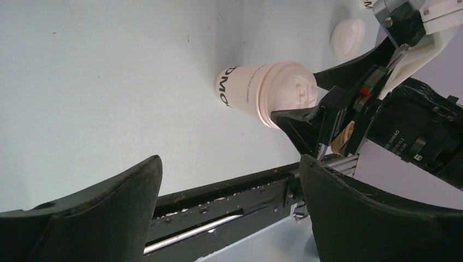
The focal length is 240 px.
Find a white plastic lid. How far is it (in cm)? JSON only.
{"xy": [348, 35], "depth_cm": 53.9}
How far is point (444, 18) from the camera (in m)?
0.137
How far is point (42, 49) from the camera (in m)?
0.234
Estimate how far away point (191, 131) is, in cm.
37.2
